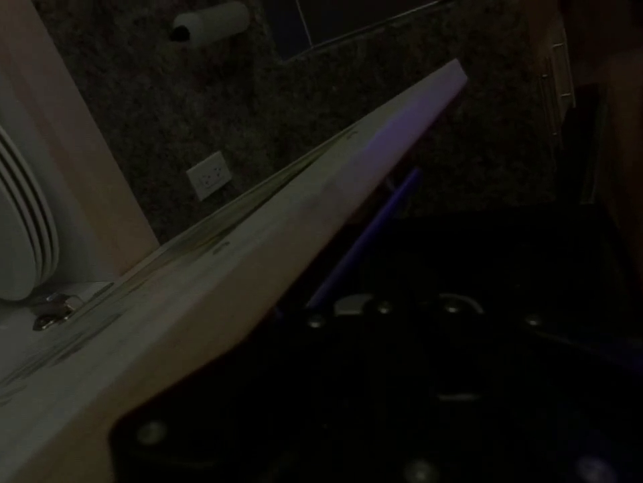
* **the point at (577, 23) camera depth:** 1.369m.
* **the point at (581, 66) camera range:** 1.414m.
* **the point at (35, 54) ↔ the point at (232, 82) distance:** 0.633m.
